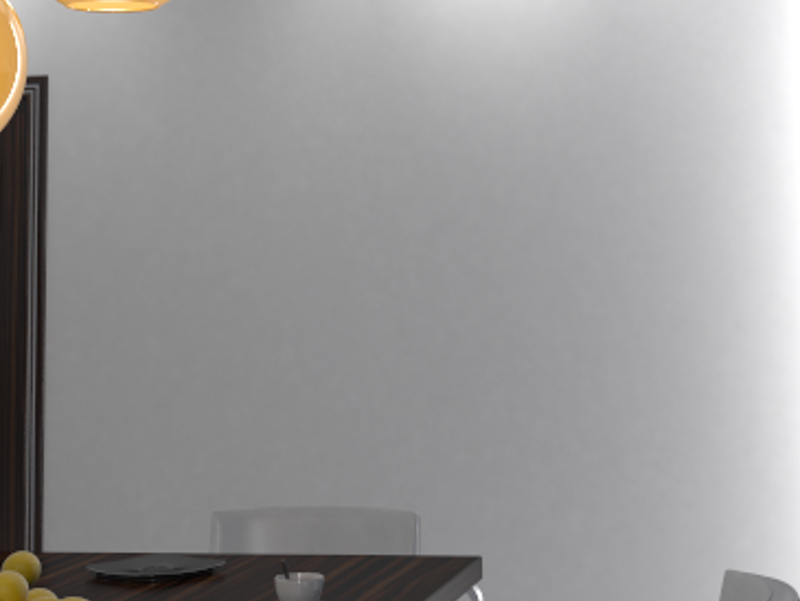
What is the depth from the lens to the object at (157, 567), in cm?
381.5
